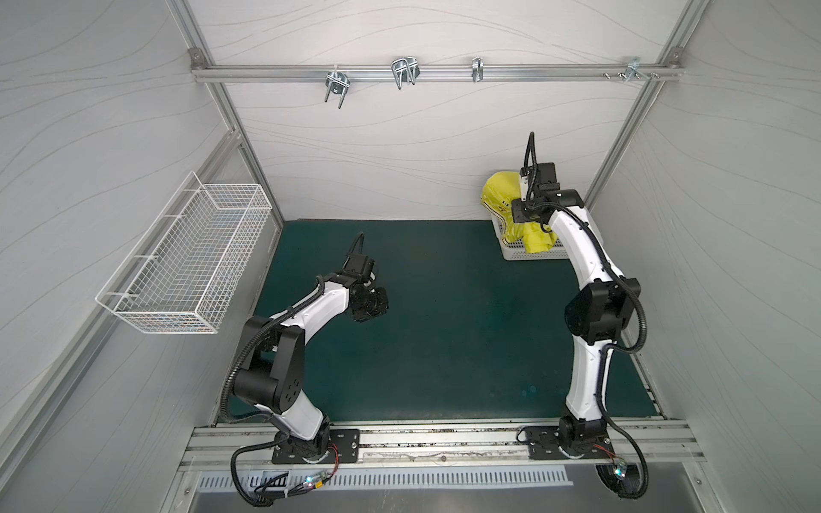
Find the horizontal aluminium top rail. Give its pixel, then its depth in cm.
(392, 73), 68.5 cm
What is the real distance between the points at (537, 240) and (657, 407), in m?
0.54
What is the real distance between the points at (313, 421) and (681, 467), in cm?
85.3
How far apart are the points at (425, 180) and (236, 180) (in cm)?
61.5
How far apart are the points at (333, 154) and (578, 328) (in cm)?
86.6
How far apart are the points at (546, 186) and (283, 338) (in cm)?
62.2
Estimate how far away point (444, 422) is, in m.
0.80
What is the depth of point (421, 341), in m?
0.93
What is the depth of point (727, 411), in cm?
68.0
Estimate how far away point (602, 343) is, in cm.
59.3
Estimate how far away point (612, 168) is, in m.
1.04
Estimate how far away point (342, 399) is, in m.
0.82
